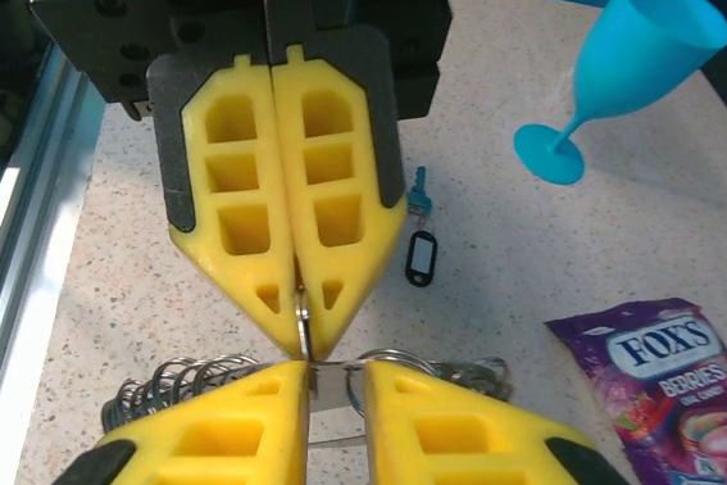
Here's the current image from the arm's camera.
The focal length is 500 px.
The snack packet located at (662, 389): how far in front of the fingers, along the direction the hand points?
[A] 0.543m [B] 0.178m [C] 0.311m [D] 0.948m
[B]
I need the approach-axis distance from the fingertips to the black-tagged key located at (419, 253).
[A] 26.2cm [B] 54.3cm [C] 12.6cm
[A]
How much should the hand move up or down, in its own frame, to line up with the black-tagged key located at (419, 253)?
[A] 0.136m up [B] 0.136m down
[B]
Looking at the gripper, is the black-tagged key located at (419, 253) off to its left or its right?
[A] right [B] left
[A]
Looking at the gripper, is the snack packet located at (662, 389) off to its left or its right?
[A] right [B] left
[A]
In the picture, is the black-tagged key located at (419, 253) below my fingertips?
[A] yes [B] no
[B]
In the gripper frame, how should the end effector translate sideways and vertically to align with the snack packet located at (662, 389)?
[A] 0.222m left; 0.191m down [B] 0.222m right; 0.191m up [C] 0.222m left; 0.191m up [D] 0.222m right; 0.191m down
[D]
